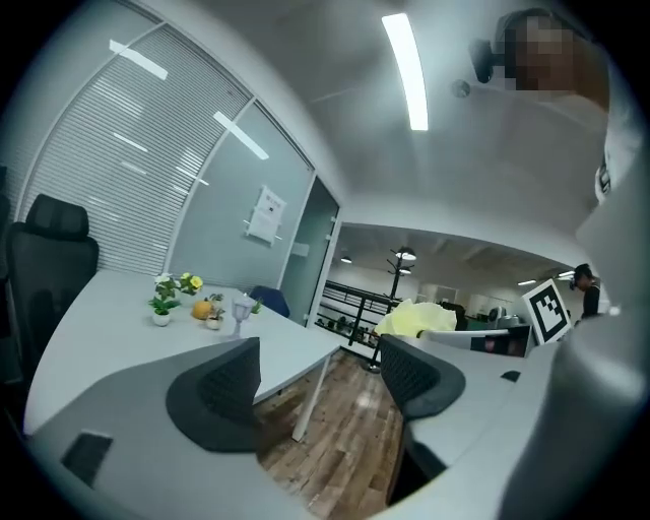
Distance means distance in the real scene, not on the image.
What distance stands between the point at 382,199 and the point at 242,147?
7.351ft

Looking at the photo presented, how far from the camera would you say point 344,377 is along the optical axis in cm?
160.6

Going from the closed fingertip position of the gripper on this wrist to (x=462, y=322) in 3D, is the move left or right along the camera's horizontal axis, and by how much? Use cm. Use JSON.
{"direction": "right", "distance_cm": 196.4}

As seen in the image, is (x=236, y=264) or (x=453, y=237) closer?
(x=236, y=264)

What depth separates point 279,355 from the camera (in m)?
0.493

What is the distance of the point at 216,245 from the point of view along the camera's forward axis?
1.035 m

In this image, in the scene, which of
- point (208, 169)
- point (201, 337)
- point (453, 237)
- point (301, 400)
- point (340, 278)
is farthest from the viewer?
point (340, 278)

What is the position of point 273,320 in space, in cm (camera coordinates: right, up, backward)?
(-29.7, -34.3, -83.2)

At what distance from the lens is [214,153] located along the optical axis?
0.830m

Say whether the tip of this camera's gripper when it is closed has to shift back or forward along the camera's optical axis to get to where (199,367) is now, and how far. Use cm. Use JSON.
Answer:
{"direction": "back", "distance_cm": 6.8}

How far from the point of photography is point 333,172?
2.203 meters

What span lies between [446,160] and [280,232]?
2611mm

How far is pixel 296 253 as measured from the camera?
2.668m

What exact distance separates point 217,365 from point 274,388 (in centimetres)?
42.8

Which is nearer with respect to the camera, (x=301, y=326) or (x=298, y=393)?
(x=301, y=326)

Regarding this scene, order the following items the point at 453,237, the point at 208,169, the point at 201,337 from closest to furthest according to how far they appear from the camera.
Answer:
the point at 201,337 < the point at 208,169 < the point at 453,237

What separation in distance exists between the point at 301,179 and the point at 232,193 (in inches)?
35.11

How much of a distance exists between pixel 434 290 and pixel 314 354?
3.518 m

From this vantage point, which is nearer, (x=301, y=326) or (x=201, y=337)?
(x=201, y=337)

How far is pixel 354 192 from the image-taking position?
2.733 meters

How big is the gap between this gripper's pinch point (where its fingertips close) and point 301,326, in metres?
0.842

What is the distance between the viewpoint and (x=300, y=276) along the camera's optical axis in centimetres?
257.1

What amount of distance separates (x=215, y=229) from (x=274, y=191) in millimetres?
686

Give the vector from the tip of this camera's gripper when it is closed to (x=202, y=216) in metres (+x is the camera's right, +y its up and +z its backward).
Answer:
(-0.881, 0.373, -0.790)

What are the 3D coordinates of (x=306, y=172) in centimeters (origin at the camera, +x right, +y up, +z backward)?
(-23.1, 110.3, -172.3)

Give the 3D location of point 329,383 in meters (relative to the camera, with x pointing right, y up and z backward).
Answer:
(0.051, -1.341, -1.418)

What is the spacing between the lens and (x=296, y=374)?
41.7 cm
